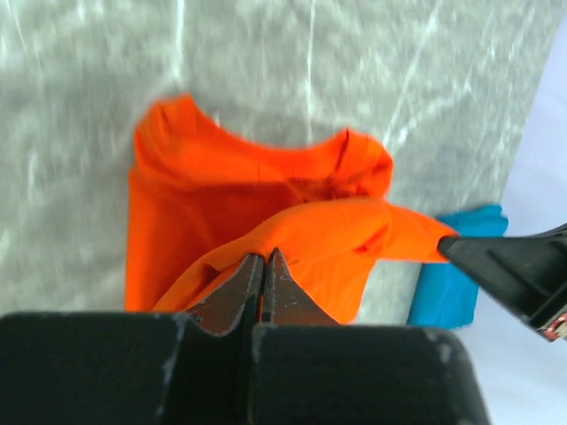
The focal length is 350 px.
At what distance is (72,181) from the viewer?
202 millimetres

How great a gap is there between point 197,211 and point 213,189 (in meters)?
0.020

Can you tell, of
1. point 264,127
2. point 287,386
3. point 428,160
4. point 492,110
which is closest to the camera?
point 287,386

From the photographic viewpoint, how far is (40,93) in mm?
180

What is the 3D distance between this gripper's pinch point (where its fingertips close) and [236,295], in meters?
0.058

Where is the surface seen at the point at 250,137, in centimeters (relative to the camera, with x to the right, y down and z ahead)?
(-2.5, -5.9, 26.7)

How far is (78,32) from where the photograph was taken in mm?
183

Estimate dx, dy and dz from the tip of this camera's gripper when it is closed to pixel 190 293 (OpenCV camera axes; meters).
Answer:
(-0.039, 0.021, 0.021)

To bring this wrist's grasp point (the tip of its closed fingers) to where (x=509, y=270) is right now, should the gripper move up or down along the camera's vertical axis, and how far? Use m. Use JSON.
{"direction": "down", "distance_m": 0.023}

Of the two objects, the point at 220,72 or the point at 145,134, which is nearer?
the point at 145,134

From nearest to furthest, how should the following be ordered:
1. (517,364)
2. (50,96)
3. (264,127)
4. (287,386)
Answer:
1. (287,386)
2. (50,96)
3. (264,127)
4. (517,364)

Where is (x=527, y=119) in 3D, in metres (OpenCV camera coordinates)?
(0.432, -0.168, 0.603)

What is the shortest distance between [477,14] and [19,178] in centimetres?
49.1

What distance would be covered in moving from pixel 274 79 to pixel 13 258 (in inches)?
8.16

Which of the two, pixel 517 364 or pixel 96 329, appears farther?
pixel 517 364

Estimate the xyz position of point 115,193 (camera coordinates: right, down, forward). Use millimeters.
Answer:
(-106, -14, 219)

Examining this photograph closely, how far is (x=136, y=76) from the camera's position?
8.12 inches

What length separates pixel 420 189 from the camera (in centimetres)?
44.6

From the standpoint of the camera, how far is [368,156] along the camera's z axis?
13.47 inches

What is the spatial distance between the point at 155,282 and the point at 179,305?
7.9cm

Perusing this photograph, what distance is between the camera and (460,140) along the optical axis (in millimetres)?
474

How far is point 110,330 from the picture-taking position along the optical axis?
0.033 metres

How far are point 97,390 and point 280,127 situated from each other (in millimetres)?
267

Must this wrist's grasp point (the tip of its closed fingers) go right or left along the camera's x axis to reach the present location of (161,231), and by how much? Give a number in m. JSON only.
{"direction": "left", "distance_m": 0.076}

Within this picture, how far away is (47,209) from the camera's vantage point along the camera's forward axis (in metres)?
0.198

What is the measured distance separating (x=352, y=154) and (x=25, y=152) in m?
0.253

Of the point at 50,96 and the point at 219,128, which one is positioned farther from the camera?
the point at 219,128
